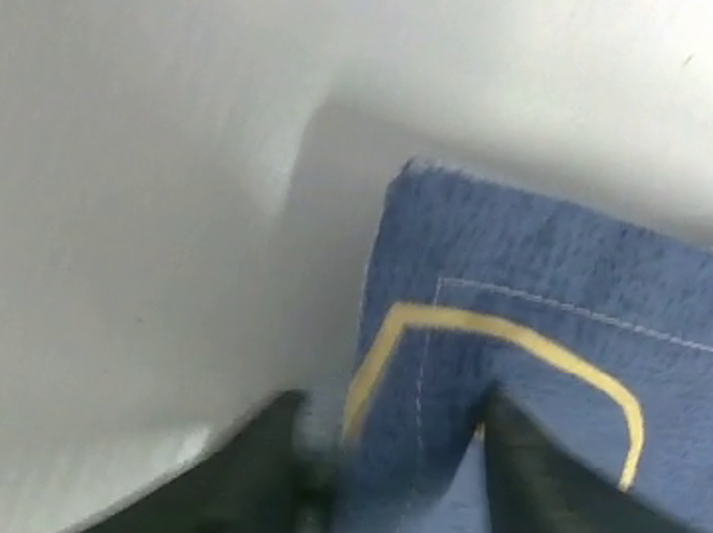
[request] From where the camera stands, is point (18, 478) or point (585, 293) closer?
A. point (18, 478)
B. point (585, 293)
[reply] A
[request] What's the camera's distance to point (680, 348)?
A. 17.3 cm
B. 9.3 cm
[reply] A
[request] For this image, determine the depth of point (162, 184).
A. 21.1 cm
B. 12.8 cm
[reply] B
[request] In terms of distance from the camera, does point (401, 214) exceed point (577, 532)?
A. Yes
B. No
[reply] A
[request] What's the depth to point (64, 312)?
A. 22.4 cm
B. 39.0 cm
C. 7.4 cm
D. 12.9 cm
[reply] D
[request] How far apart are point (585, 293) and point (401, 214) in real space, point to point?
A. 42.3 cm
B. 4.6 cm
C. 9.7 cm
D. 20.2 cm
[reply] B
